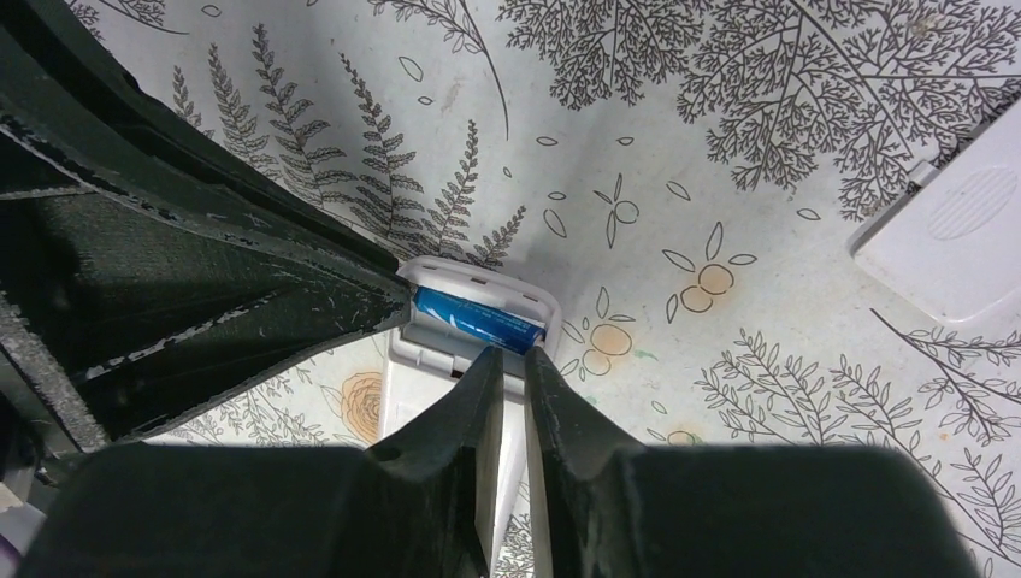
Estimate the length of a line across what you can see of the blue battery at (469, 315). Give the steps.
Physical size ≈ 3.9 cm
Endpoints: (415, 292), (535, 343)
Size in the image = √((535 − 415)² + (343 − 292)²) = 130 px
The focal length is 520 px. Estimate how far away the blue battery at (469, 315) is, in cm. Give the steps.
Distance from the camera = focal length × physical size / size in the image = 520 × 3.9 / 130 = 15.6 cm
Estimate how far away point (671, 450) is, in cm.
3.4
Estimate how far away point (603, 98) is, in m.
0.14
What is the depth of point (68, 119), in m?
0.09
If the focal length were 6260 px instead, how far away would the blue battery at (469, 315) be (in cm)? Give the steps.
Distance from the camera = focal length × physical size / size in the image = 6260 × 3.9 / 130 = 187.8 cm
